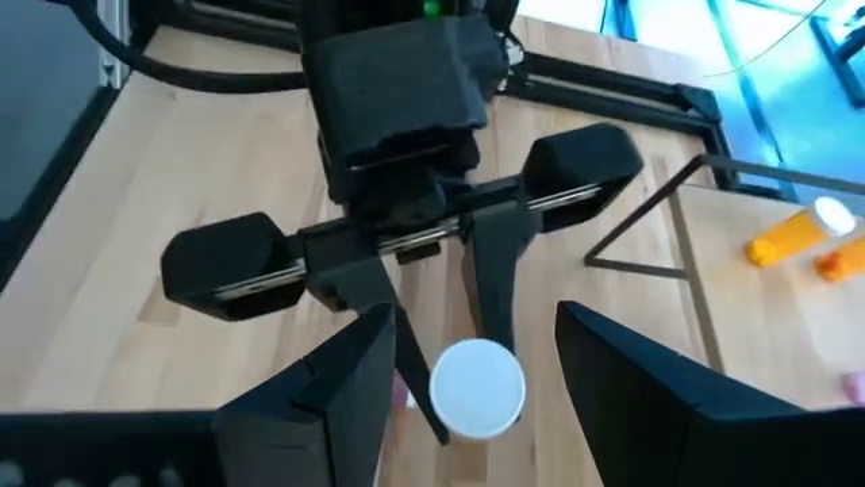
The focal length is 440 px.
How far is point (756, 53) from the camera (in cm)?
242.5
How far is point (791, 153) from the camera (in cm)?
206.4
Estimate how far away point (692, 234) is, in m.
0.329
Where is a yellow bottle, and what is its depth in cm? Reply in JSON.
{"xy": [825, 222], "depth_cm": 27.9}
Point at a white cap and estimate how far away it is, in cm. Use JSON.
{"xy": [479, 378], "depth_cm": 11.5}
